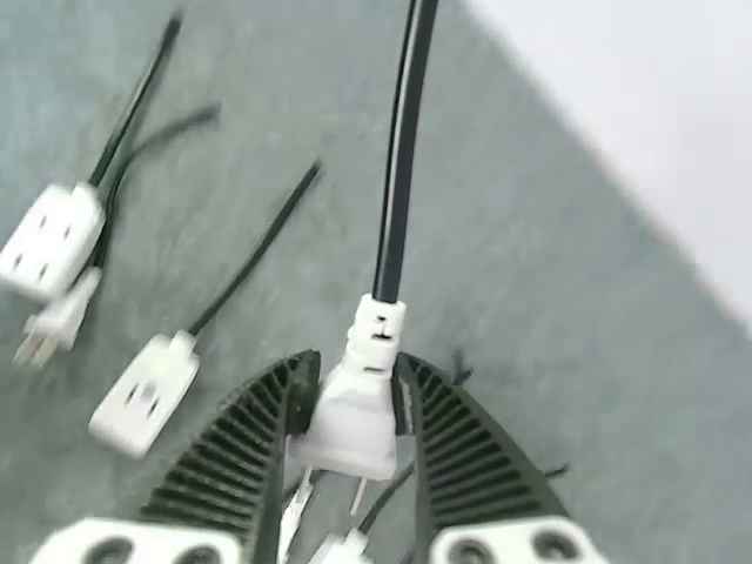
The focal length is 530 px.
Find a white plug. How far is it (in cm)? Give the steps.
Position in the image: (348, 440)
Edges: (338, 471), (375, 301)
Apparent size = sqrt((375 - 338)^2 + (471 - 301)^2) = 174 px
Actual size ≈ 3.8 cm
Distance from the camera = focal length * actual size / apparent size = 530 * 3.8 / 174 = 11.6 cm
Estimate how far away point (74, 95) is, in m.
0.297
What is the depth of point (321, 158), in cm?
34.3
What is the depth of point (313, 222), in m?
0.331
